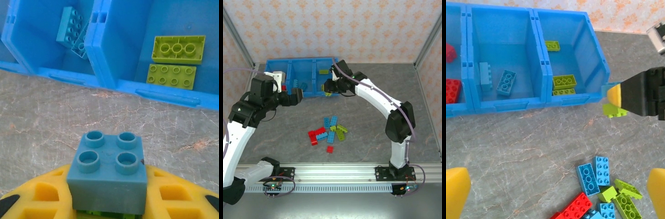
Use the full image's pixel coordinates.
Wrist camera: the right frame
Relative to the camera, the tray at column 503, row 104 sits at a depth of thirty-nine centimetres.
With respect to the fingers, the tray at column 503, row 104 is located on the left.
